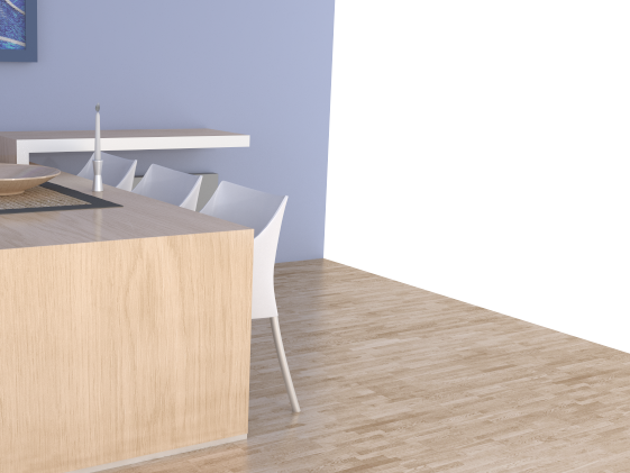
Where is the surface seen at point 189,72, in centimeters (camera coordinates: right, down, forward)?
(-71, -93, 560)

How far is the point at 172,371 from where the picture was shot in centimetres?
312

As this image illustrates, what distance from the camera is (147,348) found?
3052 mm

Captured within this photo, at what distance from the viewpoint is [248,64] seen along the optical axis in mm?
5823

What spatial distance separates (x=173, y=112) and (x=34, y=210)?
2306 millimetres

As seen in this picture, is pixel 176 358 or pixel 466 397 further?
pixel 466 397

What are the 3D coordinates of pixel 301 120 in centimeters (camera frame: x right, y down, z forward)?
(-8, -71, 611)

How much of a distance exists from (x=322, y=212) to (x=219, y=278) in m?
3.20

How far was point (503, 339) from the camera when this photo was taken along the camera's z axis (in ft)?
15.4

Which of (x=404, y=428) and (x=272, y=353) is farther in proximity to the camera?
(x=272, y=353)

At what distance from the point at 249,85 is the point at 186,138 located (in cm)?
86

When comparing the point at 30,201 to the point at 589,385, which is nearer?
the point at 30,201

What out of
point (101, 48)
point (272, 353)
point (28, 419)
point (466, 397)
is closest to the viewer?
point (28, 419)

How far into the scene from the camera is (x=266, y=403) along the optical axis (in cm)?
369

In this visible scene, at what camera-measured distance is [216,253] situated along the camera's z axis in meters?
3.14

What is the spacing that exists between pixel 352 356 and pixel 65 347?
170 centimetres

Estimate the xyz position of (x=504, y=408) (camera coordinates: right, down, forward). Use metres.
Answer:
(0.71, 0.64, 3.77)

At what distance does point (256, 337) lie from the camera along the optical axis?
4.54m

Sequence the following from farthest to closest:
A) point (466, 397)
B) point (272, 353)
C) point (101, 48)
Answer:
point (101, 48) > point (272, 353) > point (466, 397)

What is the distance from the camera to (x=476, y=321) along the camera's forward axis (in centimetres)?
500

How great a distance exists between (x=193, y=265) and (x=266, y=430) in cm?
69

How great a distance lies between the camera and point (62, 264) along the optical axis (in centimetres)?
284

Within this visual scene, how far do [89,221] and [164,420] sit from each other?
27.1 inches
